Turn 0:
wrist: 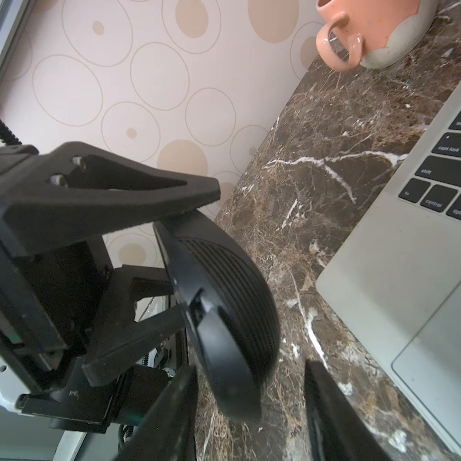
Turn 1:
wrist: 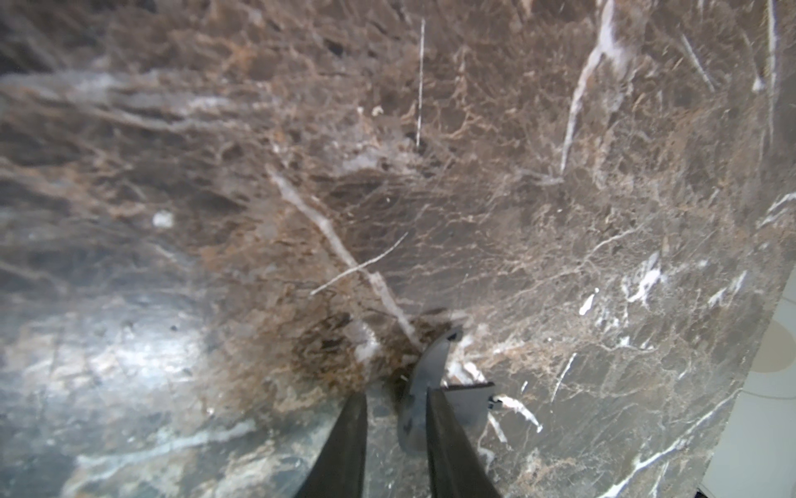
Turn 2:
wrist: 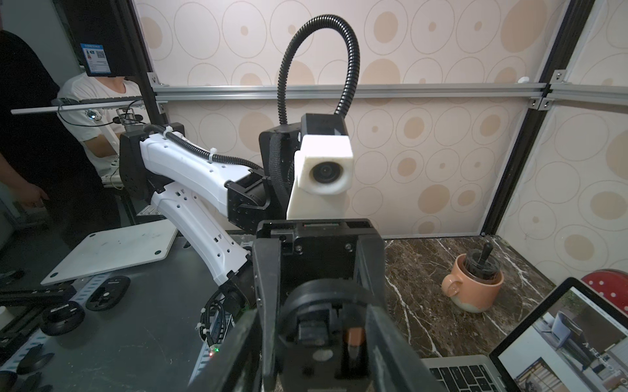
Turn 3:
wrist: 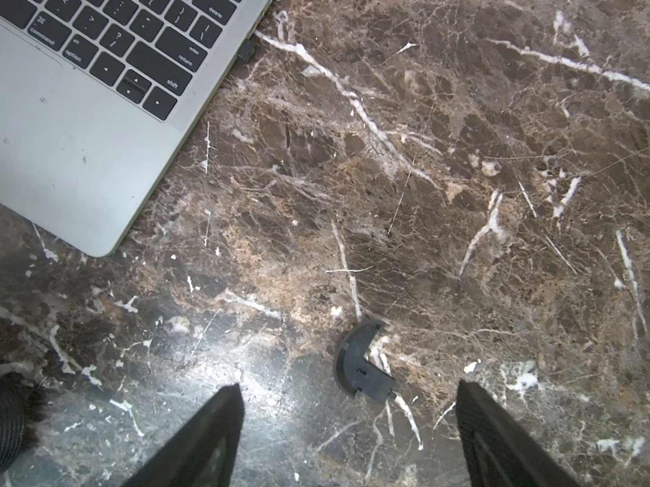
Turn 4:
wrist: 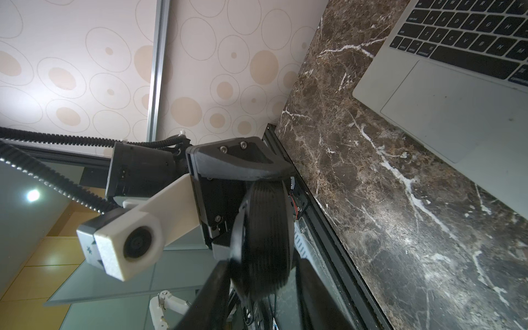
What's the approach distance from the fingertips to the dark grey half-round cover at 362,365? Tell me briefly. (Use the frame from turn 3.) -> Estimated 8.6 cm.
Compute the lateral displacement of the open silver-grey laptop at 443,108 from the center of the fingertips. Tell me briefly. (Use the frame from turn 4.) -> Close to 23.9 cm right.
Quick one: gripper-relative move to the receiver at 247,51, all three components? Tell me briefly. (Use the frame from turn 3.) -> Estimate: 7.3 cm left, 10.6 cm up and 16.7 cm forward.
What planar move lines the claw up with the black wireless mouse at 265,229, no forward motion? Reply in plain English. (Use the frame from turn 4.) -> Needs 0.1 cm right and 1.1 cm up to point at the black wireless mouse at 265,229.
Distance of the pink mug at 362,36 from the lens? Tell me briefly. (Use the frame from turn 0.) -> Somewhere near 25.9 cm.
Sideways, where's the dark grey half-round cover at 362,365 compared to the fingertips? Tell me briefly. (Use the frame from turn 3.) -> Maybe 0.8 cm right.
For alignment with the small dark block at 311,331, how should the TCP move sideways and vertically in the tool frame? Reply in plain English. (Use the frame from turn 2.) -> 0.1 cm left and 0.9 cm down in the end effector's frame.
